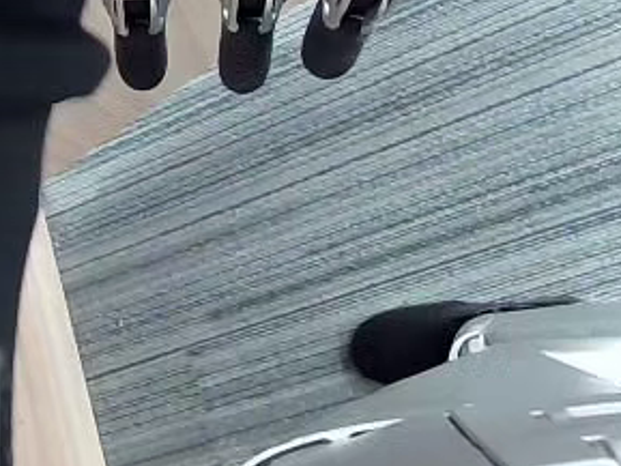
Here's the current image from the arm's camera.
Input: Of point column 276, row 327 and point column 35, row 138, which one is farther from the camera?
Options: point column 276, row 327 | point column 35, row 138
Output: point column 276, row 327
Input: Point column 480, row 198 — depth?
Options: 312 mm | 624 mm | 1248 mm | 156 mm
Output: 624 mm
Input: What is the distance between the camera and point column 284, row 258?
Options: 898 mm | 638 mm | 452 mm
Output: 638 mm
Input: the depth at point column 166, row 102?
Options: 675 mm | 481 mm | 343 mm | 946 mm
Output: 675 mm
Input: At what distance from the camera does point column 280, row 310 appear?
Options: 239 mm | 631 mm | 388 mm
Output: 631 mm
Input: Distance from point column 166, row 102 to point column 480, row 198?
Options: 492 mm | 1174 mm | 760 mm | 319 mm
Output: 319 mm
